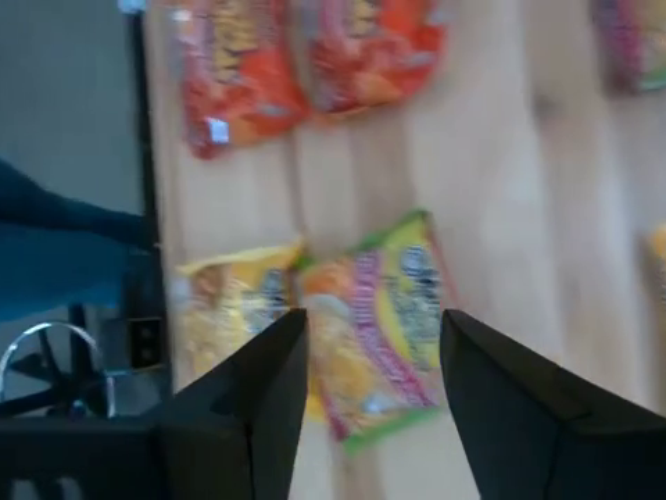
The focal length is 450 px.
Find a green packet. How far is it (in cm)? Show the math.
Location: (376, 292)
Opposite edges: (355, 248), (409, 422)
Size in the image = sqrt((409 - 355)^2 + (422 - 248)^2) = 182 px
True size ≈ 12.4 cm
Distance from the camera = focal length * true size / size in the image = 450 * 12.4 / 182 = 30.7 cm
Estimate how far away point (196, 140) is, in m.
0.370
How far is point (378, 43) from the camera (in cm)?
30.0
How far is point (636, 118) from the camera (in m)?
0.290
